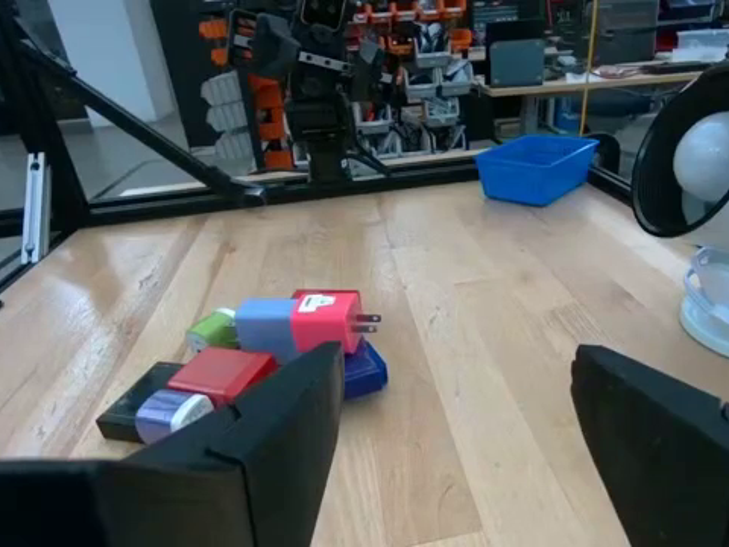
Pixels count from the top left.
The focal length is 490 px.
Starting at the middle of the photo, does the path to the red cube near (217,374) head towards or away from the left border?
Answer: Towards
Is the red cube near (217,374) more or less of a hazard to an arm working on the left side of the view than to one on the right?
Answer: More
